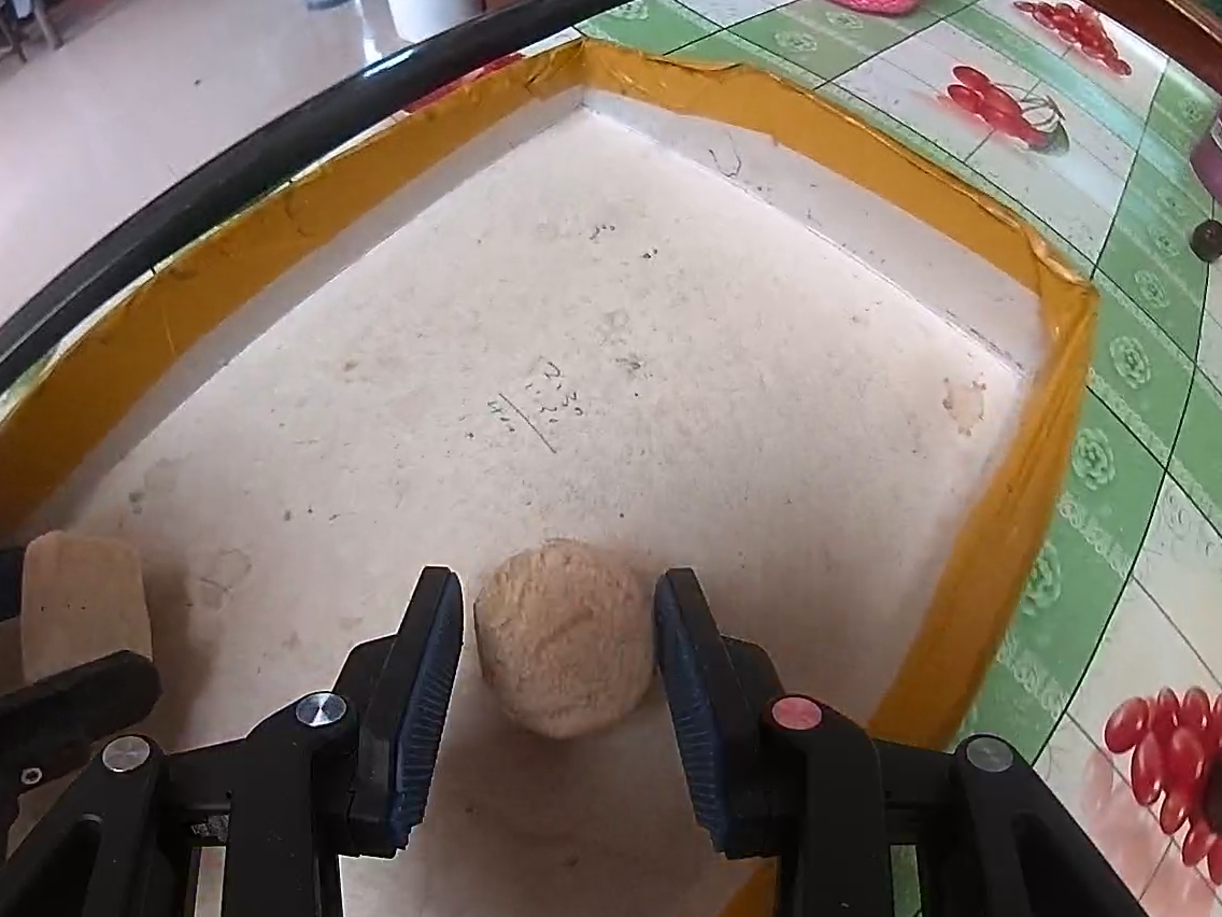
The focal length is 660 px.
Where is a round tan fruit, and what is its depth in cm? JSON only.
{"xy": [564, 655], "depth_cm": 10.1}
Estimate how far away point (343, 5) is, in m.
1.851
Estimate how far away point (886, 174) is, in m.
0.156
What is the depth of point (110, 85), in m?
1.792
